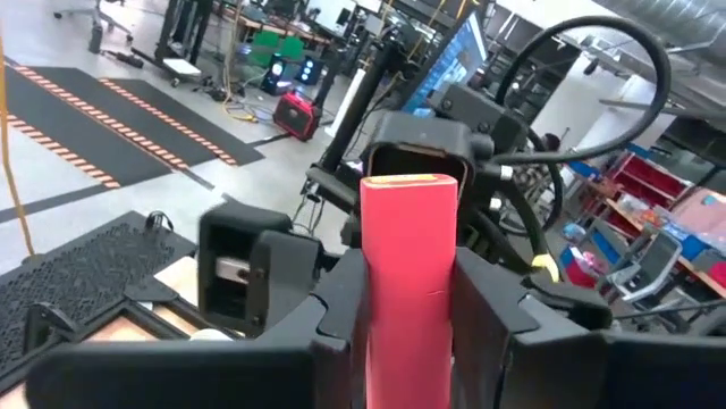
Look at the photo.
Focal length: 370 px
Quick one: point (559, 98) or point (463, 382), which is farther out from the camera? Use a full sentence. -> Given point (463, 382) and point (559, 98), the farther one from the lens is point (559, 98).
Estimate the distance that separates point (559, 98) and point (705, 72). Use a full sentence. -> Measured point to point, point (559, 98) and point (705, 72) are 1661 millimetres apart.
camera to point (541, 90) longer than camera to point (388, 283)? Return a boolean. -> true
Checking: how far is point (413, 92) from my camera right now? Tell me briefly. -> Looking through the camera, point (413, 92) is about 884 millimetres away.
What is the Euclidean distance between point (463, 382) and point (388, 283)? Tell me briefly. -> The distance separating point (463, 382) and point (388, 283) is roughly 29 millimetres.
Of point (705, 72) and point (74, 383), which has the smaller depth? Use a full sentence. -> In this photo, of point (705, 72) and point (74, 383), the one closer to the camera is point (74, 383).
